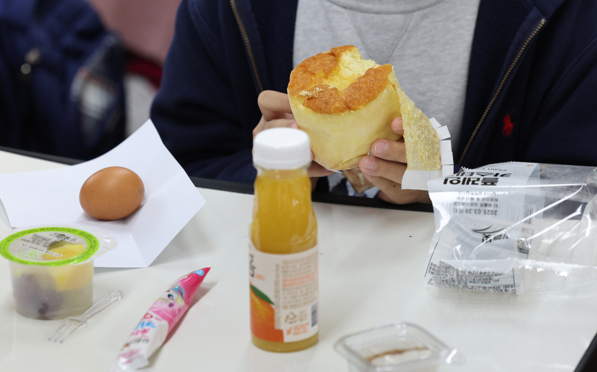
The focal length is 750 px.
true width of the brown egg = 0.04 m
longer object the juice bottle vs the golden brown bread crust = the juice bottle
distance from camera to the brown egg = 0.62 m
